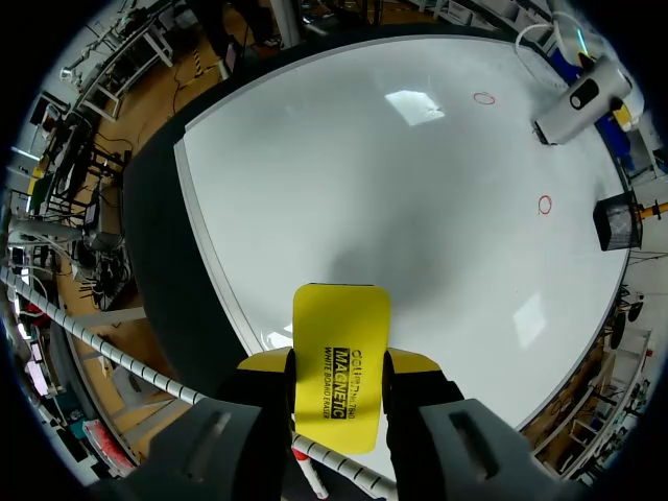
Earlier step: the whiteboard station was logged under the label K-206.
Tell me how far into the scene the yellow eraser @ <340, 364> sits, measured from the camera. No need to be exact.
Depth: 10 centimetres.

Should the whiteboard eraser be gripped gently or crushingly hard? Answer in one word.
Gently

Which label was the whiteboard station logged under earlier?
The whiteboard station was logged under the label K-206.

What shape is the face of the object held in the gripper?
A rectangle with rounded corners

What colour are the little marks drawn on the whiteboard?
Red

